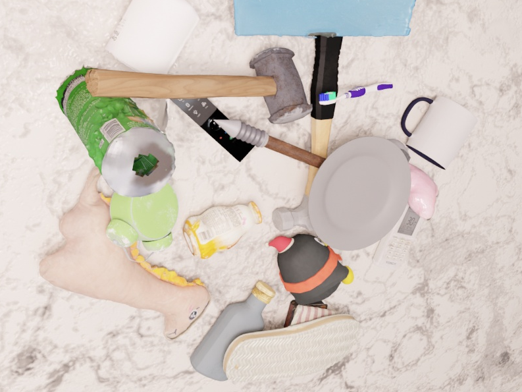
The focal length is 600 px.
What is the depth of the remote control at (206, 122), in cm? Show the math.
Edges: (175, 99), (242, 159)
True size parallel to the image plane ≈ 12.4 cm
Apparent size = √((242 - 175)² + (159 - 99)²) = 90 px
Distance from the camera = focal length · true size / apparent size = 600 · 12.4 / 90 = 82.7 cm
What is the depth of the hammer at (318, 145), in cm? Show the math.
Edges: (329, 37), (290, 229)
True size parallel to the image plane ≈ 29.3 cm
Apparent size = √((329 - 290)² + (229 - 37)²) = 196 px
Distance from the camera = focal length · true size / apparent size = 600 · 29.3 / 196 = 89.7 cm
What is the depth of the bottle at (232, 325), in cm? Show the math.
Edges: (267, 284), (203, 375)
True size parallel to the image plane ≈ 17.4 cm
Apparent size = √((267 - 203)² + (375 - 284)²) = 111 px
Distance from the camera = focal length · true size / apparent size = 600 · 17.4 / 111 = 94.1 cm
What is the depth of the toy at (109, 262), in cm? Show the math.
Edges: (63, 214), (179, 336)
True size parallel to the image plane ≈ 22.7 cm
Apparent size = √((179 - 63)² + (336 - 214)²) = 168 px
Distance from the camera = focal length · true size / apparent size = 600 · 22.7 / 168 = 81.1 cm
